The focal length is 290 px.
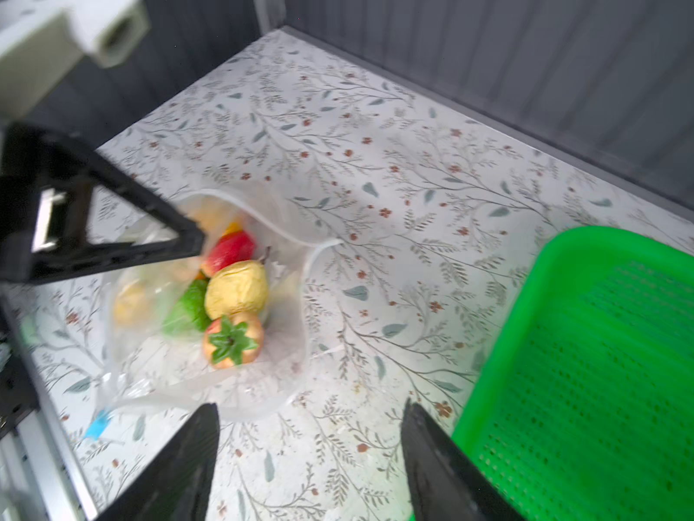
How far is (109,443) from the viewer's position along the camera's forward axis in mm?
301

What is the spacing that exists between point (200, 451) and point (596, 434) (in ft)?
1.268

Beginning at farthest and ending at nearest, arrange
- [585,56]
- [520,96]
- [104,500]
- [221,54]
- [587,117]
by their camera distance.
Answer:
1. [221,54]
2. [520,96]
3. [587,117]
4. [585,56]
5. [104,500]

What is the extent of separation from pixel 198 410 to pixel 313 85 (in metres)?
0.609

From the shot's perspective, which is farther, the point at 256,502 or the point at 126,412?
the point at 126,412

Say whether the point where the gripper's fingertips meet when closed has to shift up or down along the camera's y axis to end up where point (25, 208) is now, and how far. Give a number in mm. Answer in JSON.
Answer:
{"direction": "up", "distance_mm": 69}

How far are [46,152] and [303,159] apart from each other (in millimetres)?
398

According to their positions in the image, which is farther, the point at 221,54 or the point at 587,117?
the point at 221,54

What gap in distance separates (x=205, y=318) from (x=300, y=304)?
11.6 centimetres

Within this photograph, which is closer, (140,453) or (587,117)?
(140,453)

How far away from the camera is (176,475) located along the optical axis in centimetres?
6.3

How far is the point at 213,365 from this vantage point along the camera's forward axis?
0.263 metres

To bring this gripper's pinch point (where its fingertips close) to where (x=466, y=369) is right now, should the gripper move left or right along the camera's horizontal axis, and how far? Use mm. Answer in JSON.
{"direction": "right", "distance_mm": 142}

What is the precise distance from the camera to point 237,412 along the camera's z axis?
0.319m

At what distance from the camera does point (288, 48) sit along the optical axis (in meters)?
0.628

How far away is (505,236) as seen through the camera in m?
0.421

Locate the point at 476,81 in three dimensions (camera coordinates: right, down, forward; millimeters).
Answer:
(216, -287, 525)

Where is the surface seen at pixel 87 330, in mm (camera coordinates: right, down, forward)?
(-349, 88, 354)

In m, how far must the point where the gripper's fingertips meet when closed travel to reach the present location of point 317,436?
0.252

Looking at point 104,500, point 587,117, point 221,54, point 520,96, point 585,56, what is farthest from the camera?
point 221,54

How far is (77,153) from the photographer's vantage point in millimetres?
116

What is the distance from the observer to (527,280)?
0.962 ft

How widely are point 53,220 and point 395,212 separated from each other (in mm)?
382

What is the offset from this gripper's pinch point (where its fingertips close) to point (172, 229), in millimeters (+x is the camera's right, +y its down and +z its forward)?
(-85, -65, 58)

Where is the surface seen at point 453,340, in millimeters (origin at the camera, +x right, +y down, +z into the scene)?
(119, 86, 359)

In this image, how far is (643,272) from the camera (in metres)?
0.312

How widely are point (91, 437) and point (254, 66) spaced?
661 millimetres
